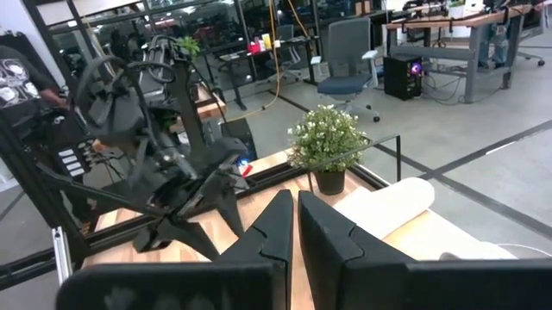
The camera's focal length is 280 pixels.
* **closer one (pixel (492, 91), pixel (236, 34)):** pixel (492, 91)
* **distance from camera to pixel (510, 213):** 1.81 m
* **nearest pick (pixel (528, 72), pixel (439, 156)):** pixel (439, 156)
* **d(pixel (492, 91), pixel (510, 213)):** 2.55 m
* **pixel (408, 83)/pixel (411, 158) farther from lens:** pixel (408, 83)
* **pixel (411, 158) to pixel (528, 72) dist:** 2.91 m
